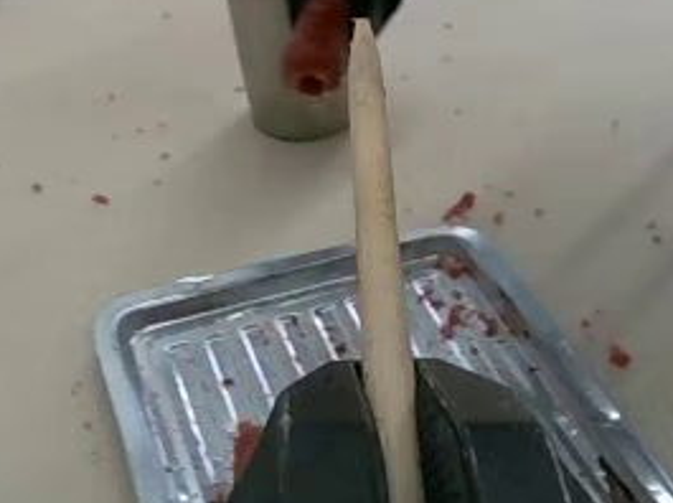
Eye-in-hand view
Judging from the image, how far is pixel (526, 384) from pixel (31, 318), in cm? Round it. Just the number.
17
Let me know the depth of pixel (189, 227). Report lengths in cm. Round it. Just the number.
38
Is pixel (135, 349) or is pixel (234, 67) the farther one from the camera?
pixel (234, 67)
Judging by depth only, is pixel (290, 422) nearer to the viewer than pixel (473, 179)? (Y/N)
Y
